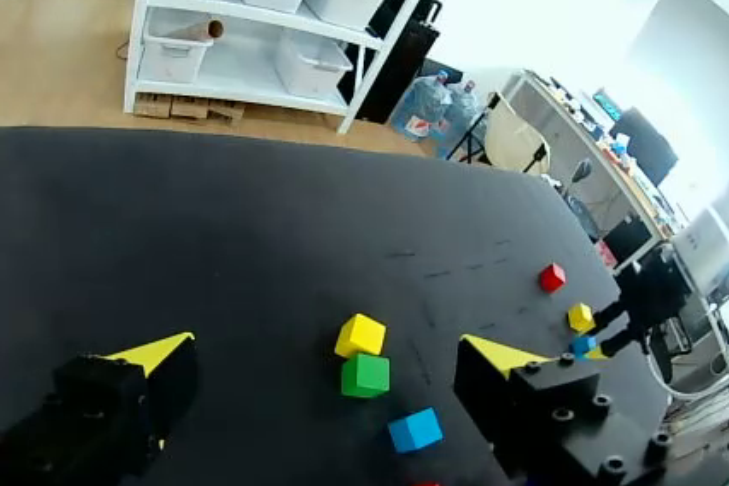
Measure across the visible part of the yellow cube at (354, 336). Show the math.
True size ≈ 3.7 cm
Edges: (340, 331), (381, 345)
Size in the image = √((381 − 340)² + (345 − 331)²) = 43 px
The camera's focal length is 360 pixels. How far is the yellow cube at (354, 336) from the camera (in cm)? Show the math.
Distance from the camera = focal length × true size ÷ size in the image = 360 × 3.7 ÷ 43 = 31.0 cm
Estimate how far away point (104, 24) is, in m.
1.83
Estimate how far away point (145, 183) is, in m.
0.33
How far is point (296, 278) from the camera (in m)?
0.34
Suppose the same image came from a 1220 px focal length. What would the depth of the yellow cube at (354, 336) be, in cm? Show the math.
Distance from the camera = focal length × true size ÷ size in the image = 1220 × 3.7 ÷ 43 = 105.0 cm
